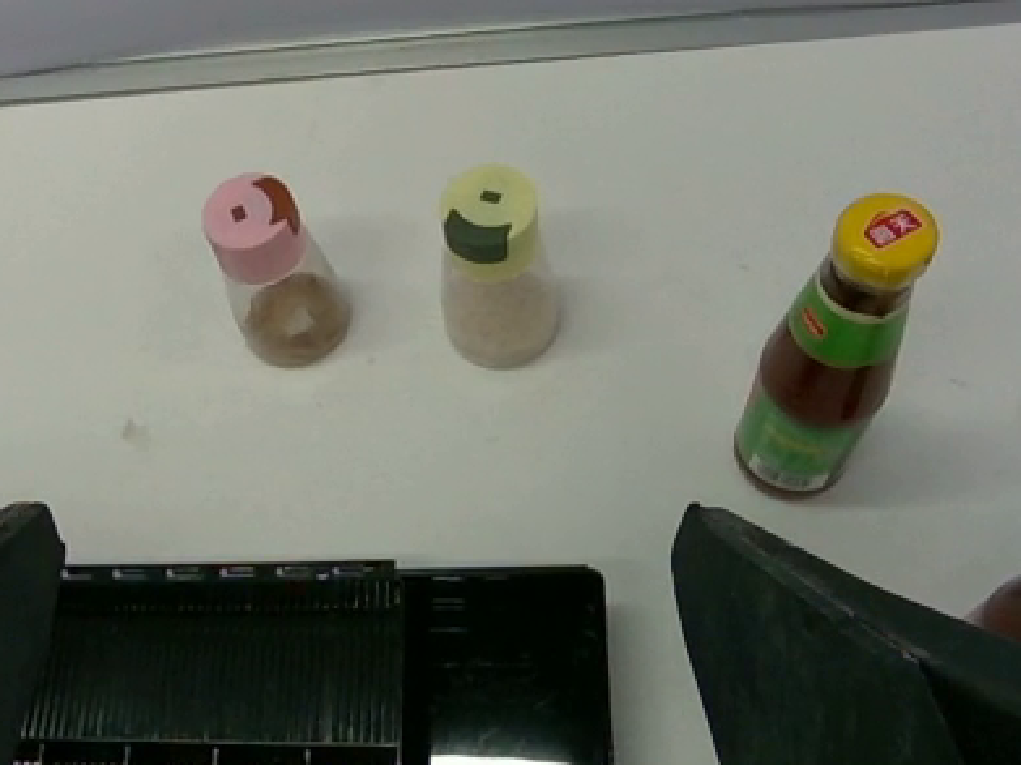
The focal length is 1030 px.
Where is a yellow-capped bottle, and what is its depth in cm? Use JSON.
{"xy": [829, 353], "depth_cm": 39.4}
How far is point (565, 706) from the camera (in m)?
0.471
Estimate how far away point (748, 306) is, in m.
0.555
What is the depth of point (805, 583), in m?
0.106
